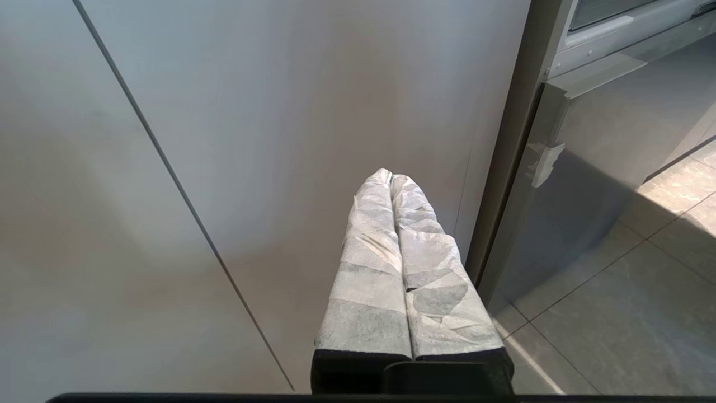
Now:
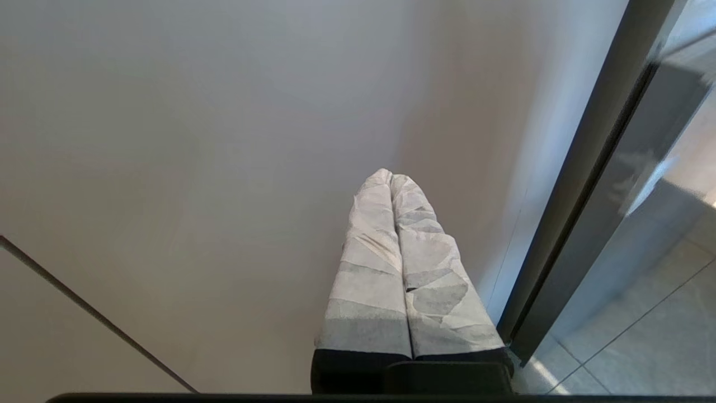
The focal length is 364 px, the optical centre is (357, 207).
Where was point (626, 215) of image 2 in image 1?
[536, 187]
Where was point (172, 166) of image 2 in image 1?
[251, 136]
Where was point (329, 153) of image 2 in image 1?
[331, 133]
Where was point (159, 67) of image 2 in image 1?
[254, 86]
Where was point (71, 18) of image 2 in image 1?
[224, 67]
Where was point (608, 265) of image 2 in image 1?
[536, 231]
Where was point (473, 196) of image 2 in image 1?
[425, 169]
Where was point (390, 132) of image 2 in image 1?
[367, 123]
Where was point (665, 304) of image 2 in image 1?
[600, 275]
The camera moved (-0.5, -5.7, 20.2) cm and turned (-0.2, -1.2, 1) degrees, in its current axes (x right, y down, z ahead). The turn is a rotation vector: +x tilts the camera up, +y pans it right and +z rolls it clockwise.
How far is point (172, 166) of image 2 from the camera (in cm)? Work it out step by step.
In image 1: (251, 136)
Lens distortion: small
Corrected for the turn = (251, 136) rotated by (0.2, 1.2, -1) degrees = (258, 137)
Shift in x = 258 - 172 = 86 px
Pixels from centre = 258 - 357 = -99 px
Depth = (focal length * move right - pixels from centre * move ahead) / shift = (364 * (-0.5) - (-99) * 20.2) / 86 = (-182 - (-1999.8)) / 86 = 1817.8 / 86 = 21.1 cm
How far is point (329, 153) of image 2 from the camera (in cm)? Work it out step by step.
In image 1: (331, 133)
Lens distortion: small
Corrected for the turn = (331, 133) rotated by (0.2, 1.2, -1) degrees = (337, 132)
Shift in y = 132 - 153 = -21 px
Pixels from centre = 132 - 207 = -75 px
Depth = (focal length * move down - pixels from centre * move ahead) / shift = (364 * (-5.7) - (-75) * 20.2) / (-21) = (-2074.8 - (-1515)) / (-21) = -559.8 / (-21) = 26.7 cm
